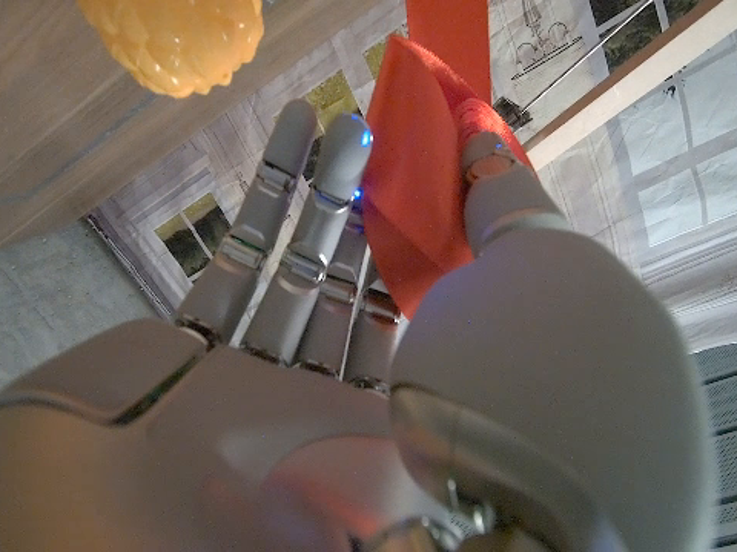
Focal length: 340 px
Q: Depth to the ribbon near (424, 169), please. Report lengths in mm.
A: 106 millimeters
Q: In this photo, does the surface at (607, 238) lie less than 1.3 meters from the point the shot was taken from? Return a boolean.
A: True
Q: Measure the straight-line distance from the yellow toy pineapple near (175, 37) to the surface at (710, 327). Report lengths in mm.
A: 1012 millimeters
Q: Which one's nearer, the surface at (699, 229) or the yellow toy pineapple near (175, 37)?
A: The yellow toy pineapple near (175, 37)
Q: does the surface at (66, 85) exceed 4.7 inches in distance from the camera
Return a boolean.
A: True
